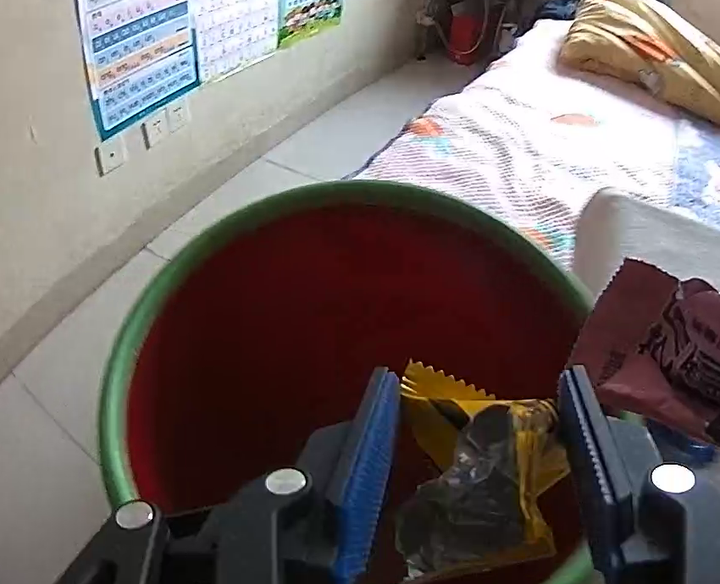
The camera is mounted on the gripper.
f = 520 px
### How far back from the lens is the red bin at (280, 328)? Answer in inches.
Maybe 10.9 inches.

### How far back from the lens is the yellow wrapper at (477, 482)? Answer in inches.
Maybe 4.0 inches.

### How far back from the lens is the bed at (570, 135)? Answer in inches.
Maybe 44.1 inches.

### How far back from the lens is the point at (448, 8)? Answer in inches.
Maybe 96.4 inches.

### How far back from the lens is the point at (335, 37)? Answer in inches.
Maybe 74.9 inches.

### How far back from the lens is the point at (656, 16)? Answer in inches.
Maybe 53.8 inches.

